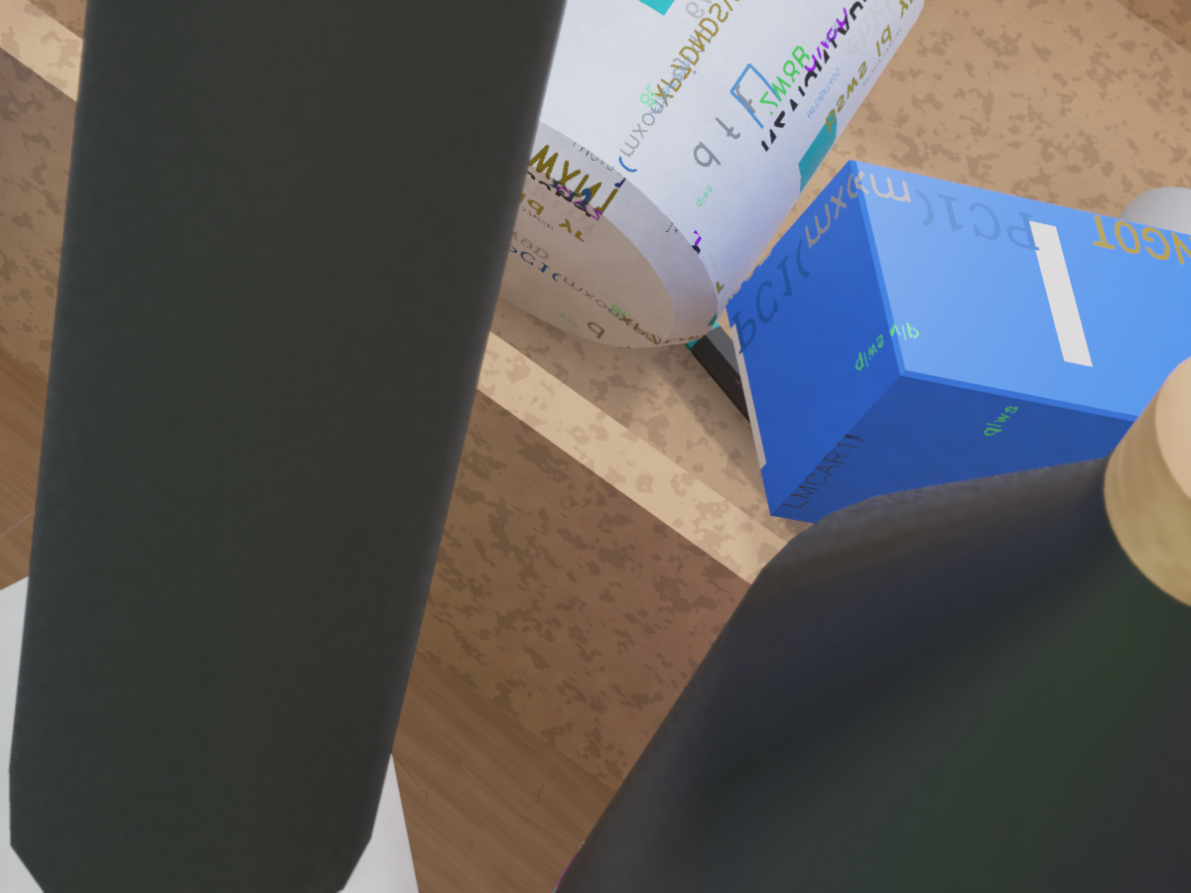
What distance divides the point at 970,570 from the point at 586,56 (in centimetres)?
30.4

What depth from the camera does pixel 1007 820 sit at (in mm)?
633

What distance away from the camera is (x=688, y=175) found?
3.031ft

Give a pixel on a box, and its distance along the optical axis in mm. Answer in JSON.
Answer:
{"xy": [948, 337], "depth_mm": 887}

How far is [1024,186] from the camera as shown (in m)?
1.046

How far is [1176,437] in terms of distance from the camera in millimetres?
607

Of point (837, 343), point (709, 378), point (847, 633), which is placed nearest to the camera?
point (847, 633)

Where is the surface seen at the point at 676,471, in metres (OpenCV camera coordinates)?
(0.014, 0.004, 0.882)

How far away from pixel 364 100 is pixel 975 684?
0.497ft

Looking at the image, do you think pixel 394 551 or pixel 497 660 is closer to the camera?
pixel 394 551

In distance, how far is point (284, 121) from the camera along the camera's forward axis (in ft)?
1.705

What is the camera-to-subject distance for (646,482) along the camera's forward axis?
879mm

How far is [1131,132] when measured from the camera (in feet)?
3.494

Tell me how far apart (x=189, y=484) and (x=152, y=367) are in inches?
0.78

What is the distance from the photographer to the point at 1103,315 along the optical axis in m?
0.912

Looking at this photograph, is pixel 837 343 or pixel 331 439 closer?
pixel 331 439

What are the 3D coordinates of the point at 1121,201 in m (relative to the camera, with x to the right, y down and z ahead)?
(0.111, -0.052, 1.053)

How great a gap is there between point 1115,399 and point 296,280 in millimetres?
378
